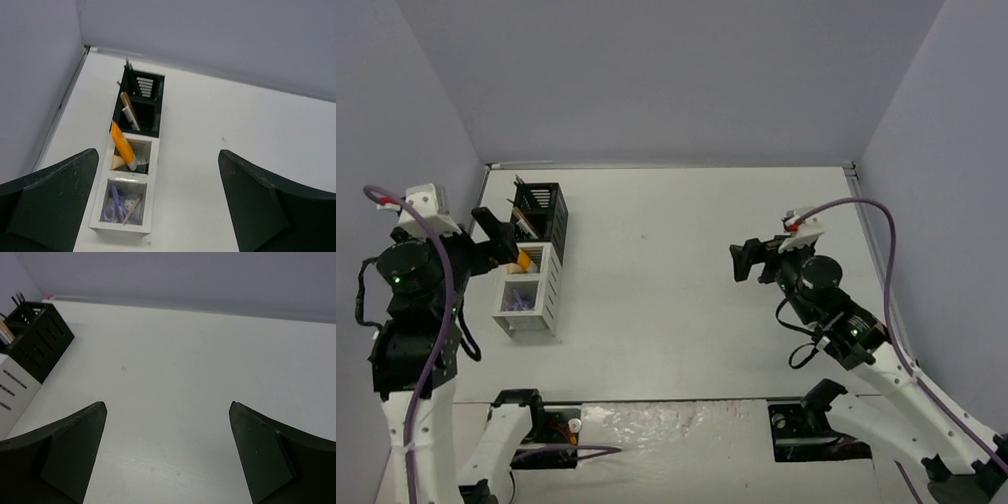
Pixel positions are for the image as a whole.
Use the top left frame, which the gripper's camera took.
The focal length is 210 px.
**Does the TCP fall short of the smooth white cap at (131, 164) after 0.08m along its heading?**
yes

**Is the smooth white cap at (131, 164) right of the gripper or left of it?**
Left for the smooth white cap at (131, 164).

